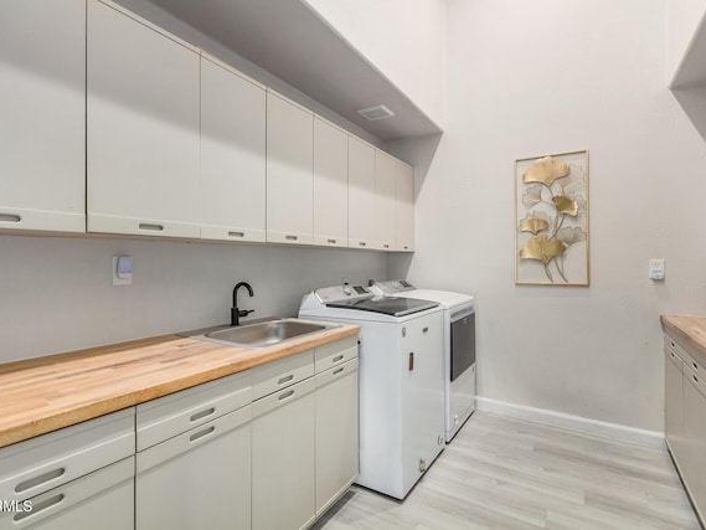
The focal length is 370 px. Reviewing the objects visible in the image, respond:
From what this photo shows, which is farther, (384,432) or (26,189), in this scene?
(384,432)

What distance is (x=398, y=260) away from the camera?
3571 mm

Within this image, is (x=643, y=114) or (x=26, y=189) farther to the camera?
(x=643, y=114)

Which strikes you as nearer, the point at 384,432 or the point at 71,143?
the point at 71,143

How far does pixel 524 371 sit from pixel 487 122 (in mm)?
2089

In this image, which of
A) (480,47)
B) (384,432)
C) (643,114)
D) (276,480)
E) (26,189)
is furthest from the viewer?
(480,47)

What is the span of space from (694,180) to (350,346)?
2533 millimetres

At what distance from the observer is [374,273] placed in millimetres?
3450

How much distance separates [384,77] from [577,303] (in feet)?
7.08

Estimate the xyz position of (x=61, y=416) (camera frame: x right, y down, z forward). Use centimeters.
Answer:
(-66, 34, 81)

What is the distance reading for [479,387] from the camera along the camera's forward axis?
126 inches

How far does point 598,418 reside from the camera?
2.78 metres

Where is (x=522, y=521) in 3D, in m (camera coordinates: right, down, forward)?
(0.83, 1.25, 1.83)

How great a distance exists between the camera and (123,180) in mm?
1229

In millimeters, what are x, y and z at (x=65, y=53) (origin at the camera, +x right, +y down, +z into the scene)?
(-867, -635, 1081)

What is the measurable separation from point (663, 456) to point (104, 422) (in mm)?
3199

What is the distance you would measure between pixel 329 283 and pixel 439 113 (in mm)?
1773

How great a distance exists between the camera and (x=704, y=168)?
2.49 metres

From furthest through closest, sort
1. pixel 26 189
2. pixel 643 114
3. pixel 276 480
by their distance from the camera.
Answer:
pixel 643 114 → pixel 276 480 → pixel 26 189

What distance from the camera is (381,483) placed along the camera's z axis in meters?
2.00

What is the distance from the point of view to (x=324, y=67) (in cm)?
217

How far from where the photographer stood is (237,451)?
1.28 metres

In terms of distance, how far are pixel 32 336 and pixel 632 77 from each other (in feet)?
12.3
